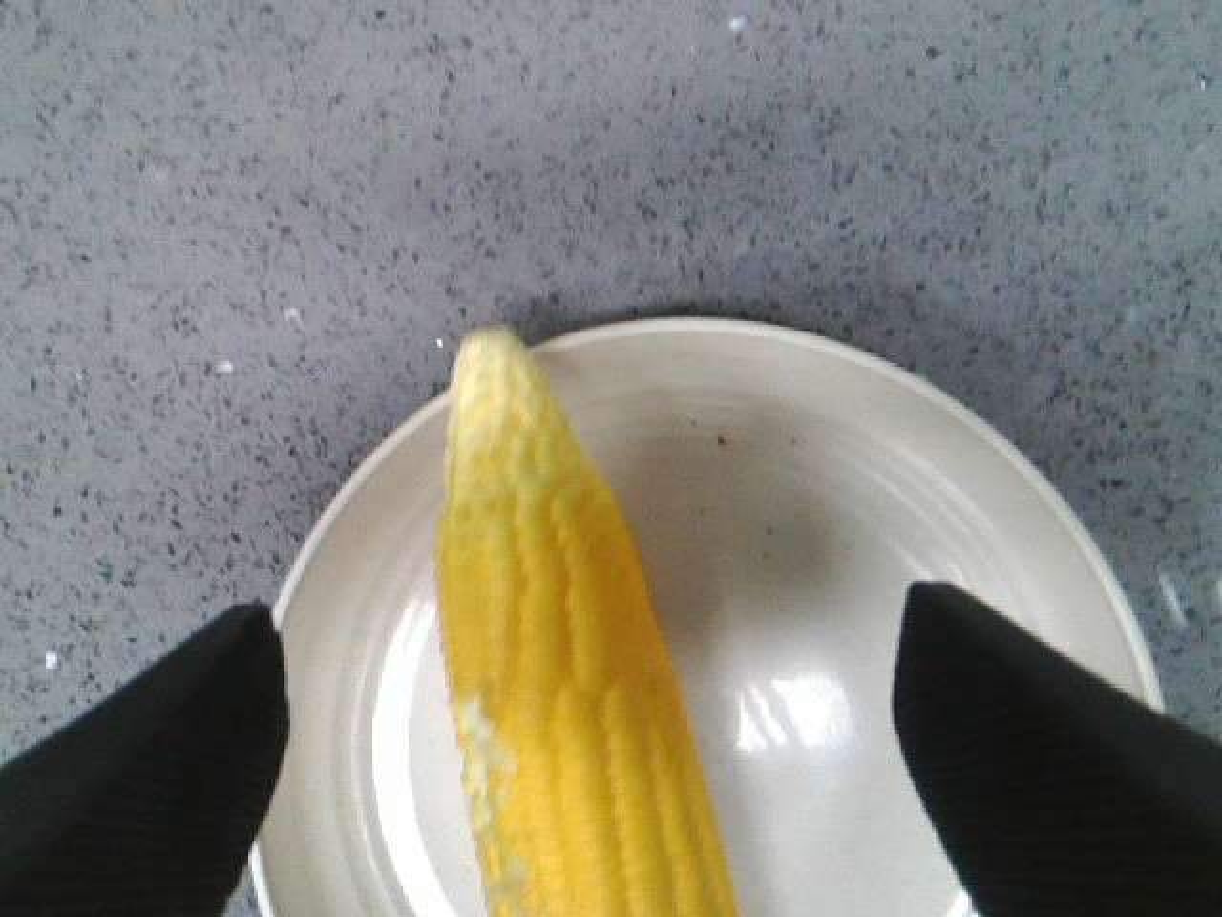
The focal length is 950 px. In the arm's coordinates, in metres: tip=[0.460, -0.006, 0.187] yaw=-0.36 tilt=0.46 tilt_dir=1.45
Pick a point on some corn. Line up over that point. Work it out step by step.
Corn: pixel (583, 782)
Where the gripper would land: (612, 601)
Offset right in the image ~ -0.005 m
Offset up in the image ~ -0.031 m
Image right, in the arm's axes = (cos(yaw), sin(yaw)) = (cos(-0.36), sin(-0.36)) = (0.936, -0.352)
Image up, in the arm's axes = (-sin(yaw), cos(yaw)) = (0.352, 0.936)
Move = offset right * image right + offset up * image up = -0.005 * (0.936, -0.352) + (-0.031) * (0.352, 0.936) = (-0.016, -0.027) m
Target = tip + move = (0.460, -0.006) + (-0.016, -0.027) = (0.444, -0.033) m
Length of the move = sqrt((-0.016)**2 + (-0.027)**2) = 0.031 m
Already lined up (within 0.02 m)? 0.031 >= 0.02, so no
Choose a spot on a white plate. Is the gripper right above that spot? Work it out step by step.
White plate: pixel (795, 478)
Where the gripper would land: (612, 601)
Offset right in the image ~ 0.039 m
Offset up in the image ~ 0.023 m
Image right, in the arm's axes = (cos(yaw), sin(yaw)) = (cos(-0.36), sin(-0.36)) = (0.936, -0.352)
Image up, in the arm's axes = (-sin(yaw), cos(yaw)) = (0.352, 0.936)
Move = offset right * image right + offset up * image up = 0.039 * (0.936, -0.352) + 0.023 * (0.352, 0.936) = (0.045, 0.008) m
Target = tip + move = (0.460, -0.006) + (0.045, 0.008) = (0.505, 0.002) m
Length of the move = sqrt(0.045**2 + 0.008**2) = 0.046 m
Lined up (within 0.02 m)? 0.046 >= 0.02, so no
